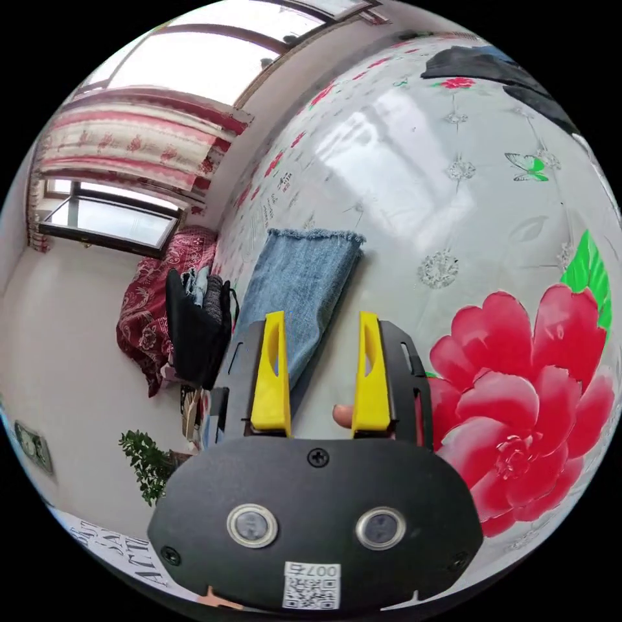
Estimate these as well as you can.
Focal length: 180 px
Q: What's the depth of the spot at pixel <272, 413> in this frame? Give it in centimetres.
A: 6.4 cm.
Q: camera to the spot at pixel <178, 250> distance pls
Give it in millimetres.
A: The depth is 1203 mm.
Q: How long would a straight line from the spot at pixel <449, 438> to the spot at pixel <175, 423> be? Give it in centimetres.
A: Straight line: 162.2 cm.
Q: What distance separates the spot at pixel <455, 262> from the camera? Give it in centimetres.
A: About 12.0 cm.
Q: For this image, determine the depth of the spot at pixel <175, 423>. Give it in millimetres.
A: Its depth is about 1005 mm.
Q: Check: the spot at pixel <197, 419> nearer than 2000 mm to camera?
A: yep
